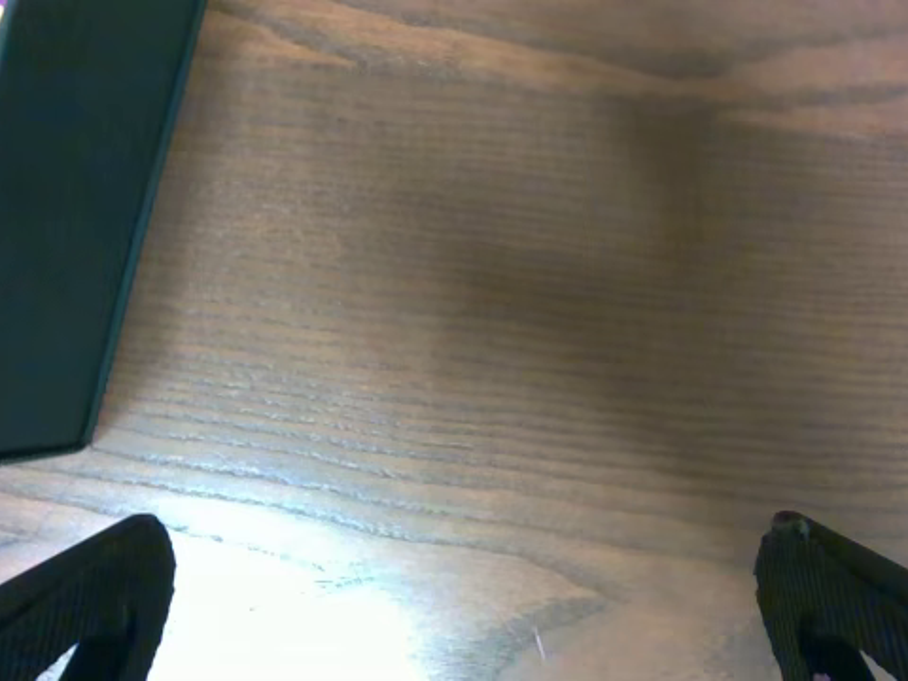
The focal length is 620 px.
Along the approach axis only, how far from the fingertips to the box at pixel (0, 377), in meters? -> 0.062 meters
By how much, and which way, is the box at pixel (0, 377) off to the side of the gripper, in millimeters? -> 114 millimeters left
